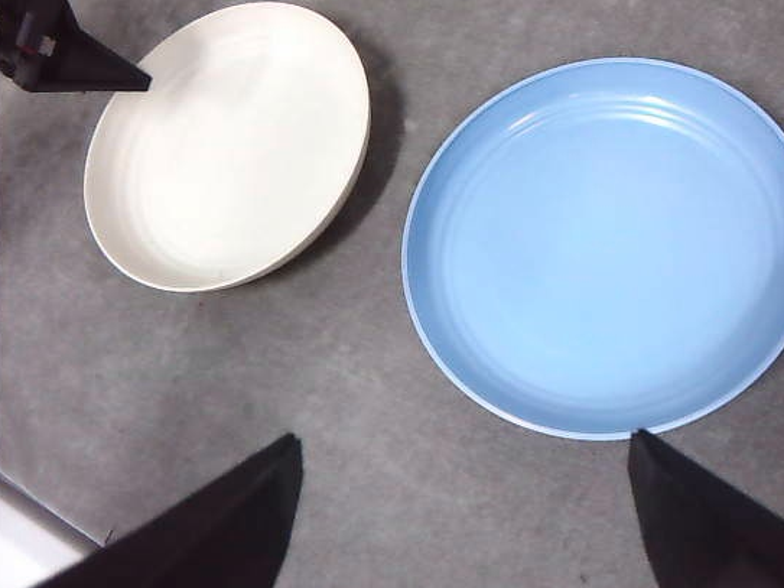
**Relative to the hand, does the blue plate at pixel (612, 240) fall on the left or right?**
That's right.

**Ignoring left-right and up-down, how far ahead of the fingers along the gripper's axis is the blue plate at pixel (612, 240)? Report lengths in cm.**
It's 22.2 cm.

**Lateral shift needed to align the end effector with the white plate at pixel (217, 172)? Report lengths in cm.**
My estimate is 16.0 cm left.

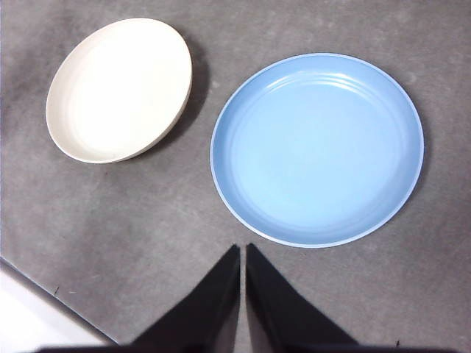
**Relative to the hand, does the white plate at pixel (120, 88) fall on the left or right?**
That's left.

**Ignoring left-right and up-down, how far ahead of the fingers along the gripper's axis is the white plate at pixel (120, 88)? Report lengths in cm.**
It's 34.1 cm.

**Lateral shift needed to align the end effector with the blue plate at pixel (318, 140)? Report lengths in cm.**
My estimate is 7.8 cm right.

